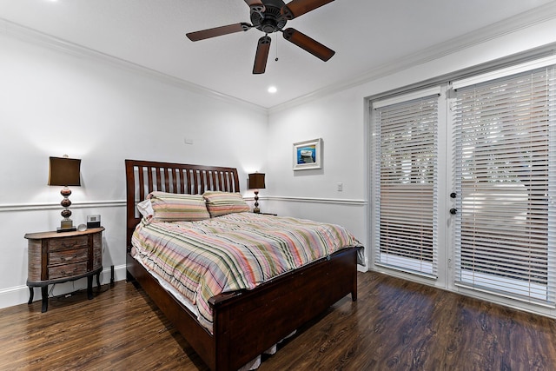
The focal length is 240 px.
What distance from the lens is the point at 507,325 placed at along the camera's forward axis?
2104 millimetres

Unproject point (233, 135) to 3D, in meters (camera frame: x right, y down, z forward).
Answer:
(-0.82, -0.93, 4.43)

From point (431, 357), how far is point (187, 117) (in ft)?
13.1

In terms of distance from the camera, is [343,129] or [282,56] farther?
[343,129]

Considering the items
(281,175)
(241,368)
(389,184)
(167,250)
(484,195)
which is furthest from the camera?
(281,175)

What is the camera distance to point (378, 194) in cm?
346

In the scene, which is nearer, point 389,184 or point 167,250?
point 167,250

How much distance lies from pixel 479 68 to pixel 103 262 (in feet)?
16.0

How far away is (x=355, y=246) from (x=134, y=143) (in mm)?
3115

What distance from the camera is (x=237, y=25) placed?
1877mm

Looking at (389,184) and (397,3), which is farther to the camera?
(389,184)

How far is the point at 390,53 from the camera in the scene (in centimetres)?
289

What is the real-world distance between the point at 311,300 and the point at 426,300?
145 cm

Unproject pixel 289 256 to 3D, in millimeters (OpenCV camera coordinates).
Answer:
(92, 557, 1883)

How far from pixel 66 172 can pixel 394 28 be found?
3.68m

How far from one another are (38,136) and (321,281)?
3303mm

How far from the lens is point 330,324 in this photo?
6.93 feet

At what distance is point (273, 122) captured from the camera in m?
4.90

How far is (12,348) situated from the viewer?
5.77 feet

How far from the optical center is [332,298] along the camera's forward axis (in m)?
2.27

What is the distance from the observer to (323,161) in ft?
13.0

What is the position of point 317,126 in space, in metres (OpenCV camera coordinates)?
(0.67, -1.00, 4.06)

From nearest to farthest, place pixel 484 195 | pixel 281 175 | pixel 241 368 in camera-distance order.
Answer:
pixel 241 368 → pixel 484 195 → pixel 281 175
